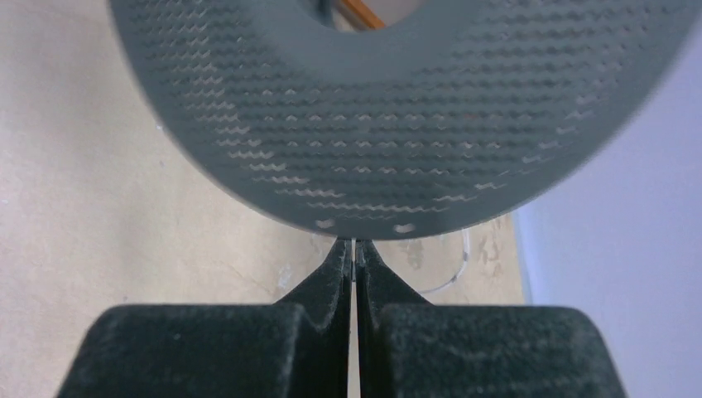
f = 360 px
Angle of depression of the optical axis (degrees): 58 degrees
